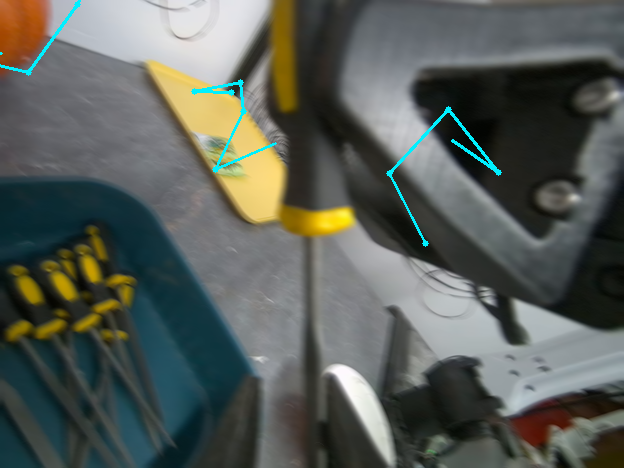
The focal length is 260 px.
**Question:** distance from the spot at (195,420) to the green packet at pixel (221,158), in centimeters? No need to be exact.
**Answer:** 40

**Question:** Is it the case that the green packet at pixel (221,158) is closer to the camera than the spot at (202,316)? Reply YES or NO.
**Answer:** NO

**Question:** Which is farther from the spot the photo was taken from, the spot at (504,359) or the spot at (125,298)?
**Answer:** spot at (504,359)

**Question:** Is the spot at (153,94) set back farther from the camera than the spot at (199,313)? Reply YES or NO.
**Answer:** YES

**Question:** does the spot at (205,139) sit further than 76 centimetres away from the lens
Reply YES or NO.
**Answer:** NO

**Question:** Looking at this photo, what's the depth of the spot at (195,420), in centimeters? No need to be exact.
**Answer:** 22

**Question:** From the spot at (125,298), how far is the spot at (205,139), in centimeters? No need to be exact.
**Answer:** 34

